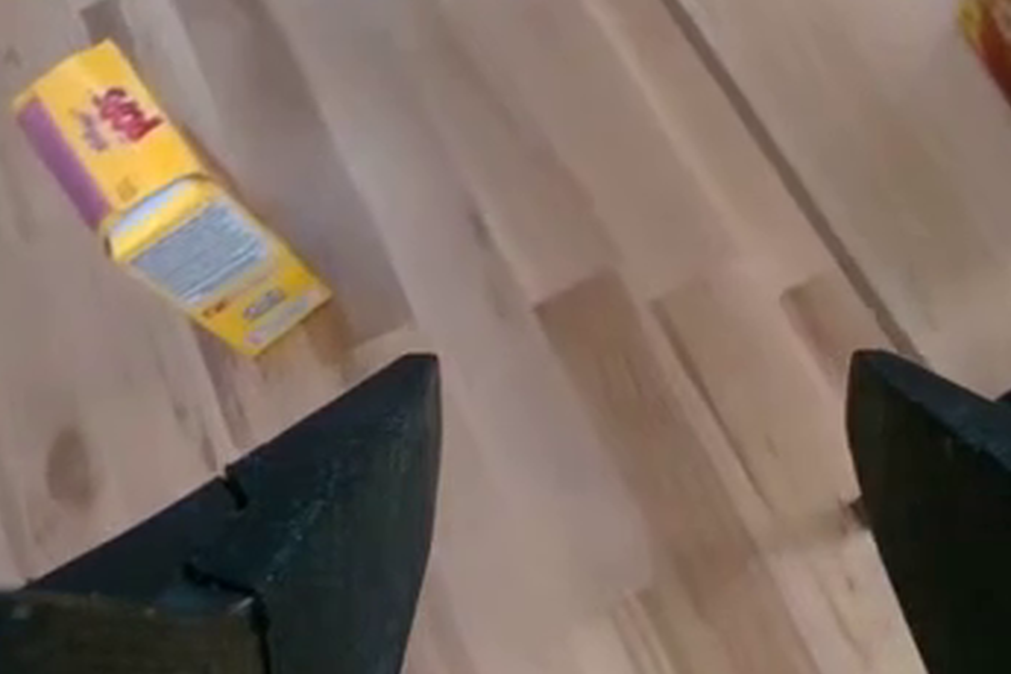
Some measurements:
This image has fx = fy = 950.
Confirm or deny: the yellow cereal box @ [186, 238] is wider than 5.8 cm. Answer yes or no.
No
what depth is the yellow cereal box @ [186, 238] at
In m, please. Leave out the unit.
0.301
